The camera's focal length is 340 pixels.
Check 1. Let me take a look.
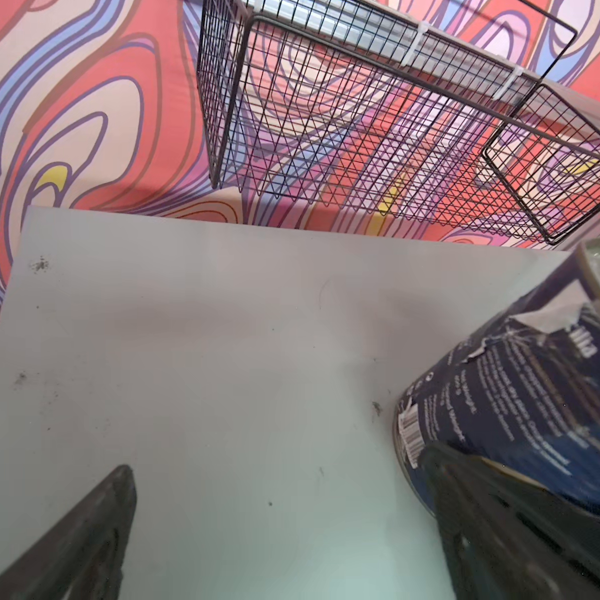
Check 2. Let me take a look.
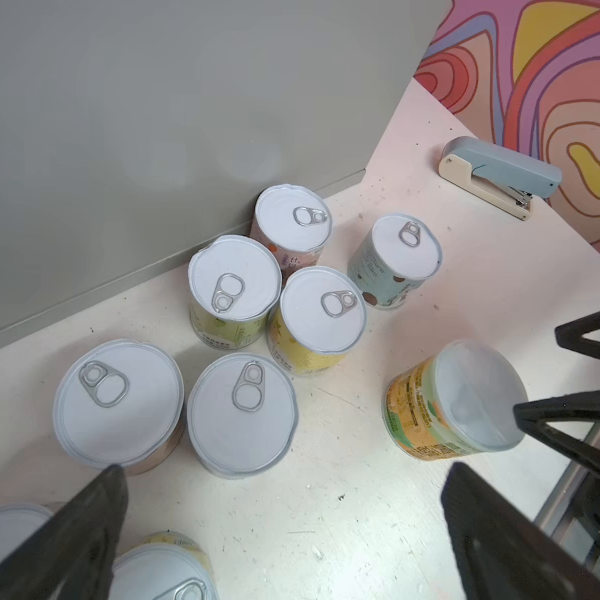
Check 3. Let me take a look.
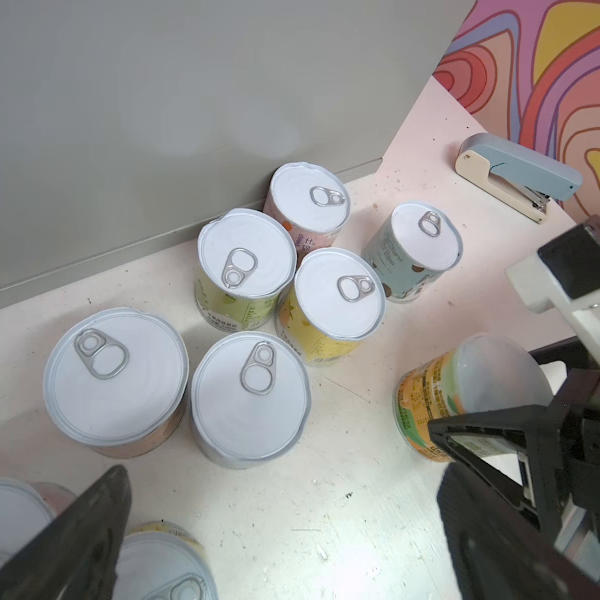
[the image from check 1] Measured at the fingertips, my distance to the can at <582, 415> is 3 inches.
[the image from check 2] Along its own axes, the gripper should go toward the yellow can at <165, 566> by 2 inches to the left and 5 inches down.
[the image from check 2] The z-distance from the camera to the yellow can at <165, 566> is 7 inches.
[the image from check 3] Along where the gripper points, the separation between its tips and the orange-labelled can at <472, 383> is 4 inches.
